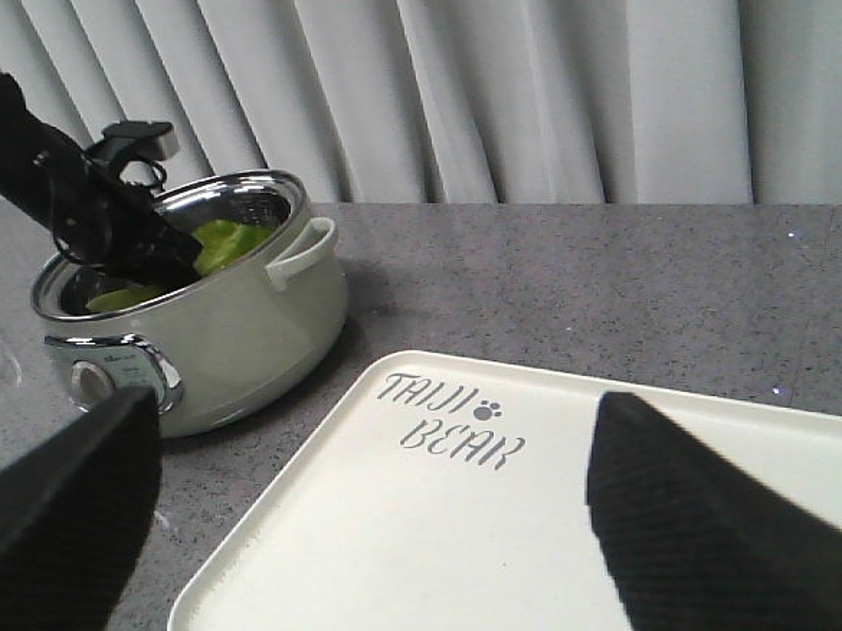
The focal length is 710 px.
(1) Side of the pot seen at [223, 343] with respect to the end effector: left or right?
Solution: Confirmed: left.
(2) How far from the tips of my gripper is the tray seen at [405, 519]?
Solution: Something like 34.7 cm.
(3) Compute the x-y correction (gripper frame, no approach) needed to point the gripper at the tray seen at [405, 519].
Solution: The gripper should go 1.8 cm right and 23.7 cm down.
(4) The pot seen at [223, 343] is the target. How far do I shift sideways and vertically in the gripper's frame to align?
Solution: To line the gripper up with the pot seen at [223, 343] in its own frame, it should move 11.2 cm left and 17.3 cm down.
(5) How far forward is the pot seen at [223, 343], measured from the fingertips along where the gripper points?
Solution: 36.7 cm along the approach axis.
